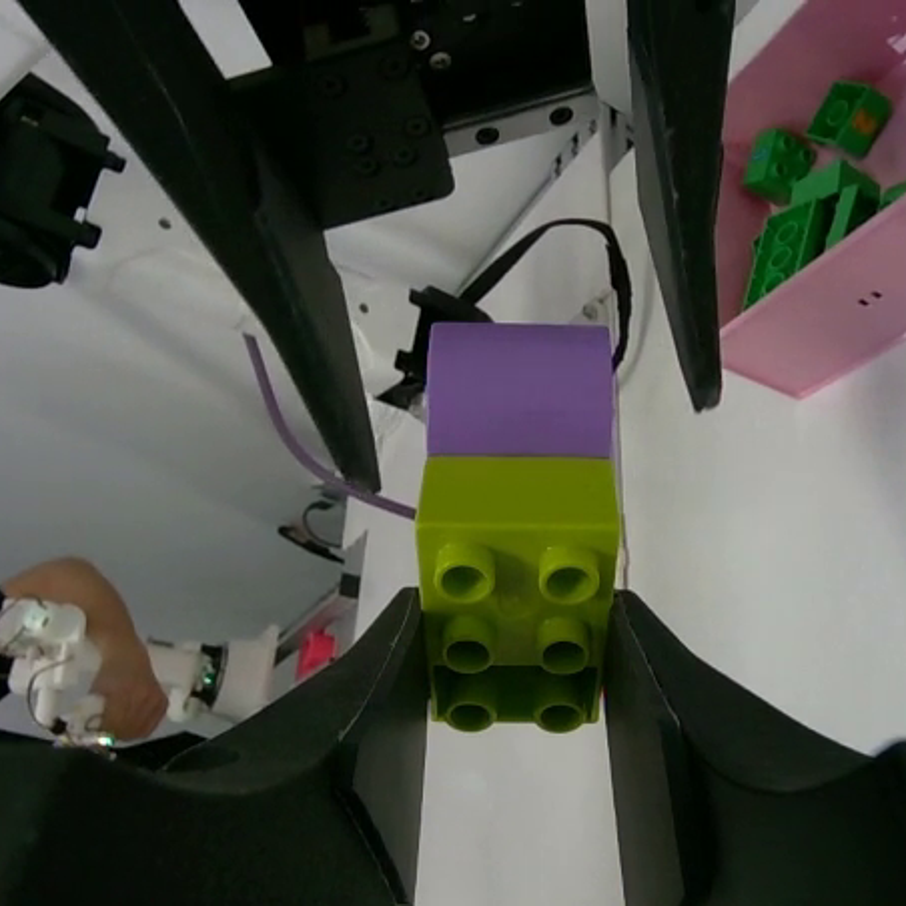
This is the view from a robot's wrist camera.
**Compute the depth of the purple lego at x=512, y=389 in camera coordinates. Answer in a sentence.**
The depth of the purple lego at x=512, y=389 is 0.134 m.

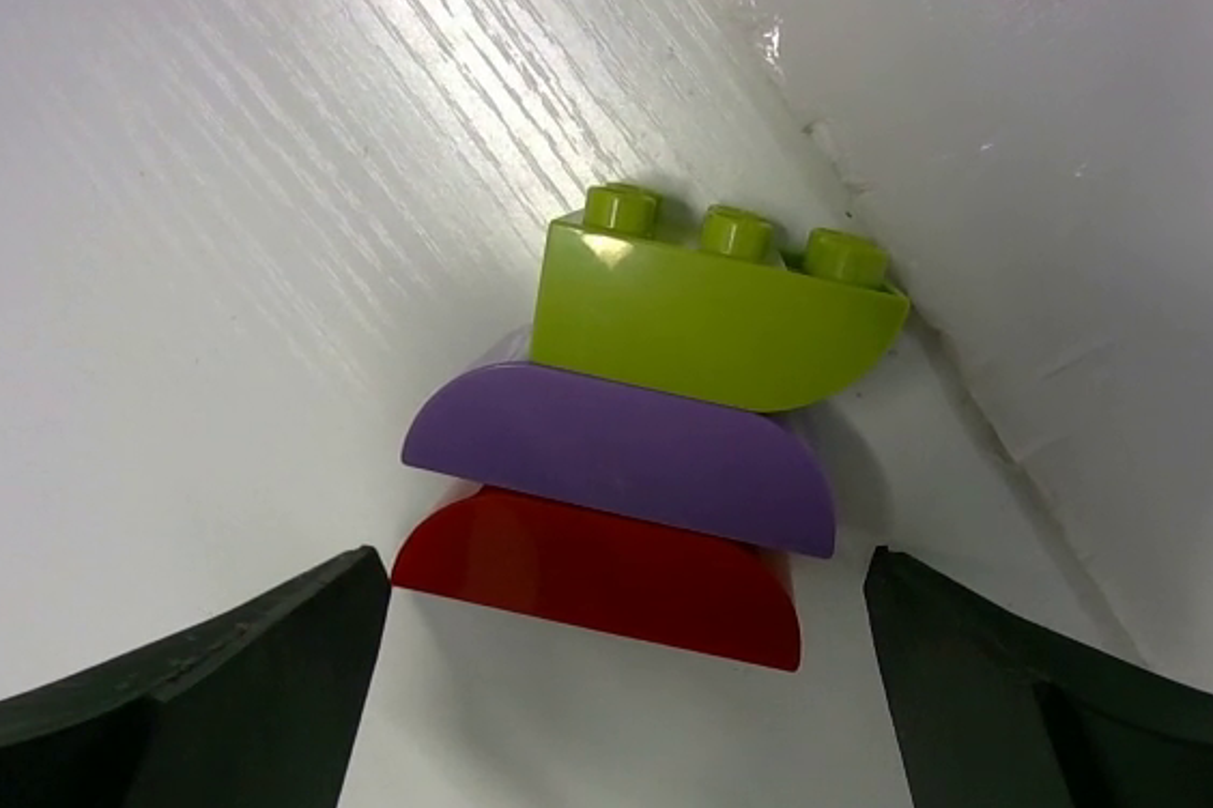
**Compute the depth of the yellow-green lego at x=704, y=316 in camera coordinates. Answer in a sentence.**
The depth of the yellow-green lego at x=704, y=316 is 0.112 m.

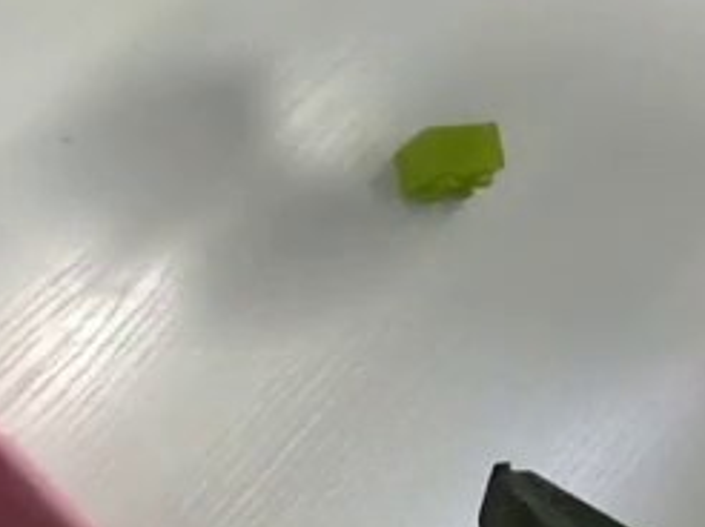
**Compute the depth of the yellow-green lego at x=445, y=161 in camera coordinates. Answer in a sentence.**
The depth of the yellow-green lego at x=445, y=161 is 0.441 m.

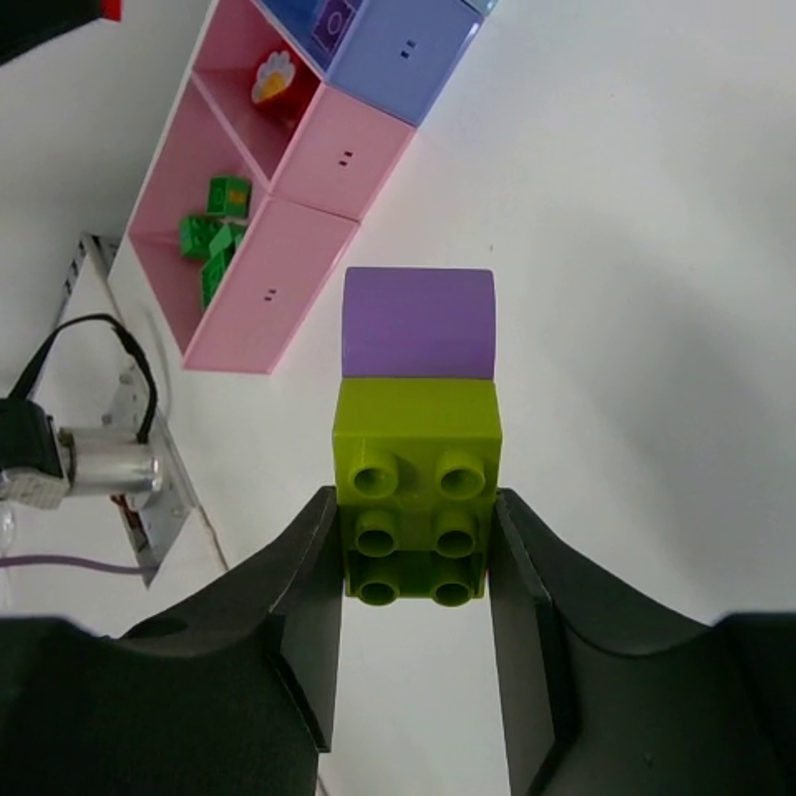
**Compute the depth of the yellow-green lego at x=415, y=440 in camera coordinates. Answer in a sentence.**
The depth of the yellow-green lego at x=415, y=440 is 0.121 m.

